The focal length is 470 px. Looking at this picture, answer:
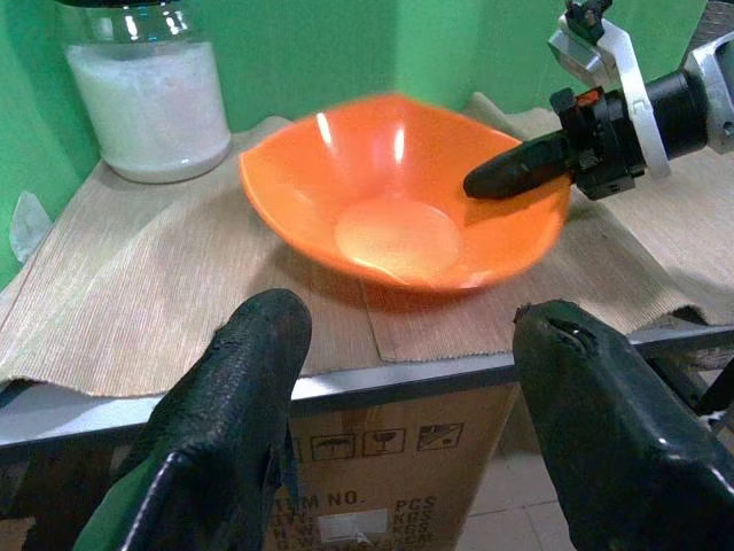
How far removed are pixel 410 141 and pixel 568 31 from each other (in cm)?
13.0

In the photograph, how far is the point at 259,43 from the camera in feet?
1.408

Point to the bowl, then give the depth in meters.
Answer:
[401,207], 0.351 meters

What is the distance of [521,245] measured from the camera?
26.7 centimetres

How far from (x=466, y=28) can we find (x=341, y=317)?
33.9 cm

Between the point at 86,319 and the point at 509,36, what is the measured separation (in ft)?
1.470

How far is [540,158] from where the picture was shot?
277 mm

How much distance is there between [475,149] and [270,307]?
287mm

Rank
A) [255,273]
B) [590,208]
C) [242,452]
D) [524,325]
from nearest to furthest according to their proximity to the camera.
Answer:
[242,452]
[524,325]
[255,273]
[590,208]

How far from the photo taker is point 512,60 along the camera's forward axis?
18.94 inches

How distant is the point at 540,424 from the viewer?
0.279 feet

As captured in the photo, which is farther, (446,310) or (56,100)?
(56,100)

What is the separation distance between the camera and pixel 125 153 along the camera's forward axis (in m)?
0.374

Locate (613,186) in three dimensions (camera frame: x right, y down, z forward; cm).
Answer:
(14.0, -5.2, 26.9)

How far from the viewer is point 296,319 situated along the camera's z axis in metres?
0.094

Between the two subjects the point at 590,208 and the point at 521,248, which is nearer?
the point at 521,248

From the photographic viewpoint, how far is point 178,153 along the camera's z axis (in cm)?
38.4

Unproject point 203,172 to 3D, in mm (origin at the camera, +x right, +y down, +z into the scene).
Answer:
(-146, -90, 406)
